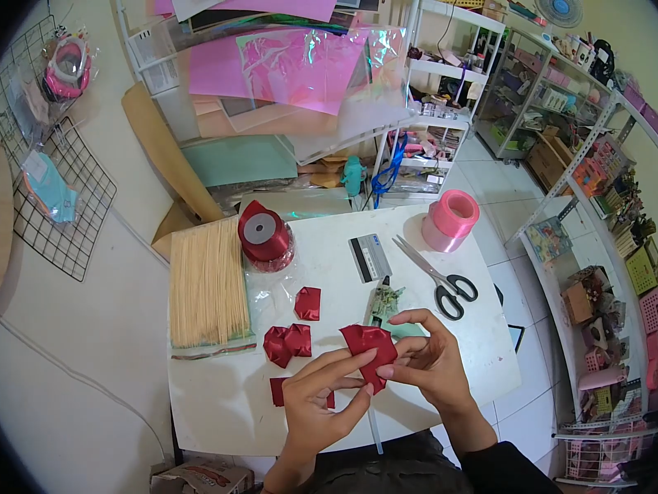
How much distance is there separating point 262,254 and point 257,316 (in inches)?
3.97

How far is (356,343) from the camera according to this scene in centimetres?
19.1

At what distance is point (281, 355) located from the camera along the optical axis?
33.4cm

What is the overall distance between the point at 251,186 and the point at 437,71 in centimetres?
106.5

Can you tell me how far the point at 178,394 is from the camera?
0.30 m

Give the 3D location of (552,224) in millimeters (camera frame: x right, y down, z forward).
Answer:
(1223, -119, 983)

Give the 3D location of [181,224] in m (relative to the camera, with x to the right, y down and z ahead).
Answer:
(-0.694, -0.102, 1.043)

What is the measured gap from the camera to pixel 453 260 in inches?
16.27

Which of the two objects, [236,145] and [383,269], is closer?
[383,269]

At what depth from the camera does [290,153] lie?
1.02 meters

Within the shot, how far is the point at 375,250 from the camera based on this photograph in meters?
0.43

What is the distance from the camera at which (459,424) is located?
0.21 meters

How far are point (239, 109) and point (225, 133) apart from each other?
0.411 feet

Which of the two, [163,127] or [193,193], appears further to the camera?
[193,193]

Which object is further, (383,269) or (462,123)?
(462,123)

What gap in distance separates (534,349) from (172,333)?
140.2cm

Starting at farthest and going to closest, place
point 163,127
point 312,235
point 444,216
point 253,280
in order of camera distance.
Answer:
1. point 163,127
2. point 312,235
3. point 253,280
4. point 444,216

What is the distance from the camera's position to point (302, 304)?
38.3 cm

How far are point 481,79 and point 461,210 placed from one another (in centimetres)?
73.4

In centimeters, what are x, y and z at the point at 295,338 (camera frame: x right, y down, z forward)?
(-5.0, 13.4, 35.1)

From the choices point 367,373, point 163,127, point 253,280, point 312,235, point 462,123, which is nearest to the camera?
point 367,373

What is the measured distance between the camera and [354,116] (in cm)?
85.2

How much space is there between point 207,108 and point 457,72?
93.2 cm
